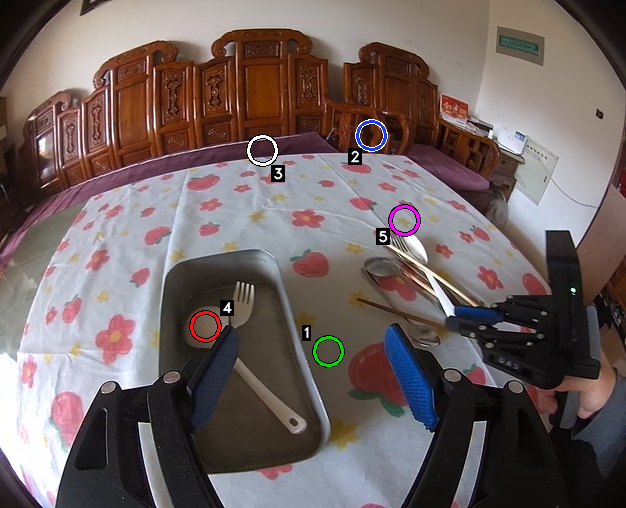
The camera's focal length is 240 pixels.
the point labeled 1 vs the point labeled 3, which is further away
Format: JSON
{"estimate": "point labeled 3"}

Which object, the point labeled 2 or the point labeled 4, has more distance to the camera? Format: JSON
{"estimate": "point labeled 2"}

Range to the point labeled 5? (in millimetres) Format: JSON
{"estimate_mm": 424}

